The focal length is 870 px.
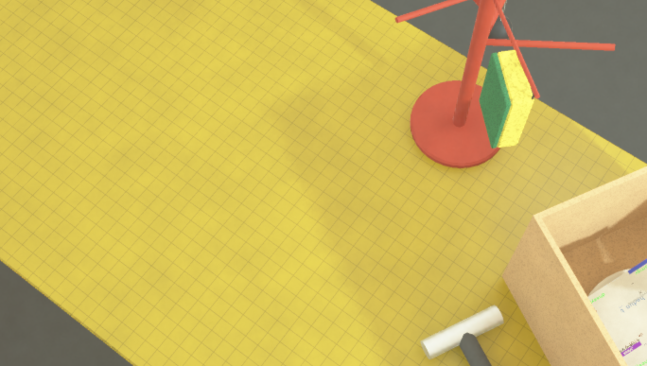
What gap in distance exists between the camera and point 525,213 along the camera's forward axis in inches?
48.52

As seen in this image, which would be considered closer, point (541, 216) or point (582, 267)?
point (541, 216)

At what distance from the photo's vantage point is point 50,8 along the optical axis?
1395mm

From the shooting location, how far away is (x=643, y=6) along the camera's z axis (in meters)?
2.323

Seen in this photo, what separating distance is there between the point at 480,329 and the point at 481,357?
1.45 inches

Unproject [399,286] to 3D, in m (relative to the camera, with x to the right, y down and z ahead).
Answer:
(0.104, 0.141, 1.193)

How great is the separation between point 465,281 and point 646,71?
4.258ft

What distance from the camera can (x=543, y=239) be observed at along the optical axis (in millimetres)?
994

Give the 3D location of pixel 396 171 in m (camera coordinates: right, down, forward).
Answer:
(0.106, -0.016, 1.264)

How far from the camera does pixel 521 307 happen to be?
1167mm

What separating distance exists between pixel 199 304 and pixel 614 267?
1.871ft

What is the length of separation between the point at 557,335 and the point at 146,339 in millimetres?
534

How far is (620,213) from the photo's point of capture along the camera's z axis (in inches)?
44.69

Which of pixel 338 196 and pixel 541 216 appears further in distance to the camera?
pixel 338 196

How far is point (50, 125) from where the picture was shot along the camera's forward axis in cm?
130.8

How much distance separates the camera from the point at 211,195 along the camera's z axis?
1255 millimetres
